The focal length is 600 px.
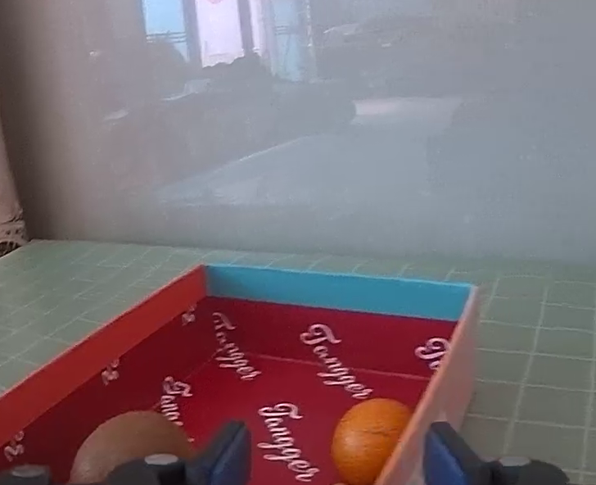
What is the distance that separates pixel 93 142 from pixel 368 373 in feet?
1.548

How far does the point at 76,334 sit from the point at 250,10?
0.320 metres

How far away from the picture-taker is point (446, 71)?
18.38 inches

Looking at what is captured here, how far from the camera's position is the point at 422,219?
1.682 feet

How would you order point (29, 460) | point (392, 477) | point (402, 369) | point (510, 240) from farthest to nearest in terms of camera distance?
point (510, 240) → point (402, 369) → point (29, 460) → point (392, 477)

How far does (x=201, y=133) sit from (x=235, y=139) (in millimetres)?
40

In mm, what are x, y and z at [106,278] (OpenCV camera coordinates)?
(-173, 31, 533)

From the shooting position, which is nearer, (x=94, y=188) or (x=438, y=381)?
(x=438, y=381)

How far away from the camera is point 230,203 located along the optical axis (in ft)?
1.974

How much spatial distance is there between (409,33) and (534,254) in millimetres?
207

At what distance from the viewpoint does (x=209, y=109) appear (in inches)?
22.91

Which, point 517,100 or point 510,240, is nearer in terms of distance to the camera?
point 517,100

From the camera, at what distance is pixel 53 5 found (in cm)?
64.0

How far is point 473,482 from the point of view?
0.291 ft

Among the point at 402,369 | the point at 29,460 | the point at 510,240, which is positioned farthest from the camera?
the point at 510,240

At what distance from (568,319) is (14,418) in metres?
0.323

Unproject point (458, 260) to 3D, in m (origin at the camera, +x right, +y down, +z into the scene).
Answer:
(0.136, 0.014, 0.507)

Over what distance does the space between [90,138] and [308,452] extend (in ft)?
1.689

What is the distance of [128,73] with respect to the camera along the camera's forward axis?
61.5 cm

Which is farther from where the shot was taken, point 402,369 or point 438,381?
point 402,369

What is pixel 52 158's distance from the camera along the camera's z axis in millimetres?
707

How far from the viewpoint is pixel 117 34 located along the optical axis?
609 mm

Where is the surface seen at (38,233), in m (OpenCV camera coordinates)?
(-0.346, -0.016, 0.762)
